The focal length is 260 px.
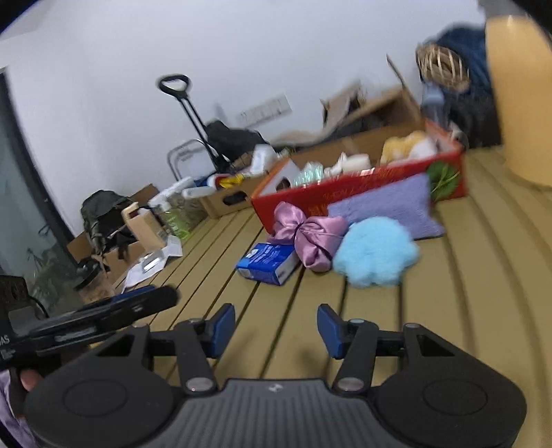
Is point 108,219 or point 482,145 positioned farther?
point 108,219

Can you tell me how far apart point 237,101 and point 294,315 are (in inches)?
42.60

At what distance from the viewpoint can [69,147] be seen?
1332mm

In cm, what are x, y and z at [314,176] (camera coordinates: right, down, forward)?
(6.8, -13.1, 45.0)

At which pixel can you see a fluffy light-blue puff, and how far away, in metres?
(376, 256), 0.241 metres

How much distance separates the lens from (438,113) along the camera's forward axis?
1.579 feet

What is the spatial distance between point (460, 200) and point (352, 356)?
1.069 feet

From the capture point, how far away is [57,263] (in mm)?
1457

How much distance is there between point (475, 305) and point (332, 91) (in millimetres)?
993

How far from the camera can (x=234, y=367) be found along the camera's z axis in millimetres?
231

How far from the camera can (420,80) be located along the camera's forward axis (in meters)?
0.718

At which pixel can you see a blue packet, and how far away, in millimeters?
(269, 260), 316 millimeters

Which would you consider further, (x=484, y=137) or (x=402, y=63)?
(x=402, y=63)

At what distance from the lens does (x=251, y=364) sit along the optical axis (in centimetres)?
22.6

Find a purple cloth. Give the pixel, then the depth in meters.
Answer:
(386,203), 0.280 meters

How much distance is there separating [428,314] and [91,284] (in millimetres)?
614

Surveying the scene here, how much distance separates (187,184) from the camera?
0.654m

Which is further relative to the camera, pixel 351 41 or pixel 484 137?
pixel 351 41

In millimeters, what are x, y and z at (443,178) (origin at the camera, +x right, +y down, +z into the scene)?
(219, -93, 278)

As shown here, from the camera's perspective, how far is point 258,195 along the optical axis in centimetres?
41.9
